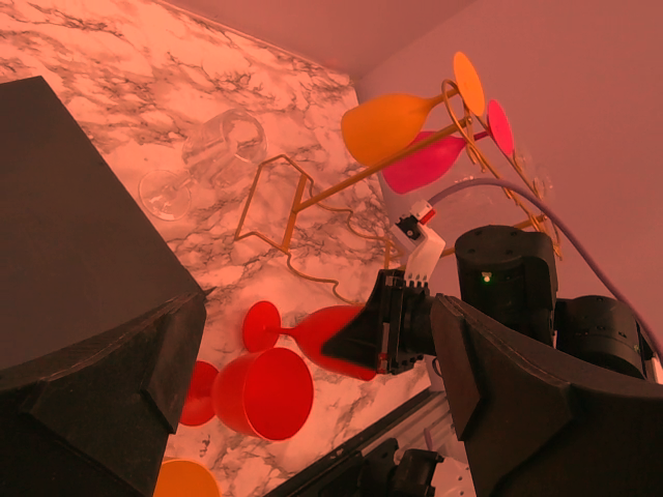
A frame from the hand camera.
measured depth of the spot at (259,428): 0.382 m
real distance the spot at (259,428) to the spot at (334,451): 0.291 m
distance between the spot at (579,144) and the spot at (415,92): 0.352 m
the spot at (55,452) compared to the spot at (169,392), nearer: the spot at (55,452)
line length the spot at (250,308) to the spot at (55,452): 0.510 m
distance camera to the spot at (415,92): 0.882 m
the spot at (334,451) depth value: 0.626 m
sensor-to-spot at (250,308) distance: 0.577 m
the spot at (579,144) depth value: 0.684 m
